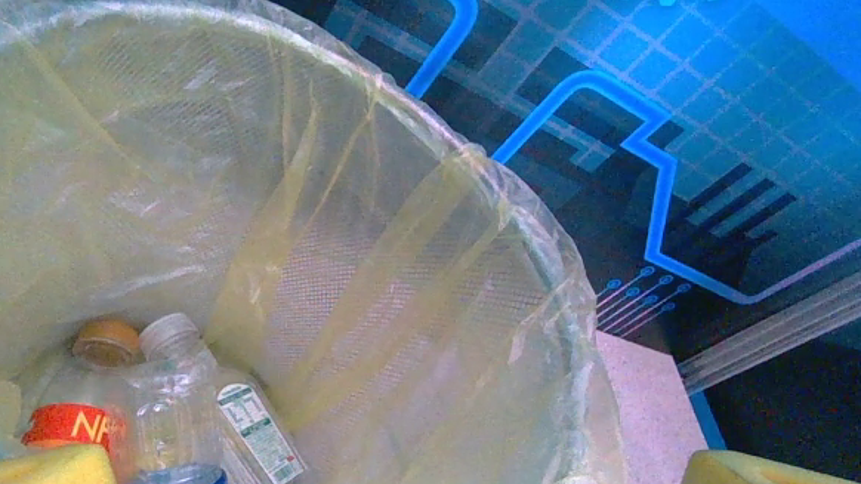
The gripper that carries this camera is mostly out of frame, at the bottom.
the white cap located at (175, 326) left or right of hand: left
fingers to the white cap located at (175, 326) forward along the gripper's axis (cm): 27.8
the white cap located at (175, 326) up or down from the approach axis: down
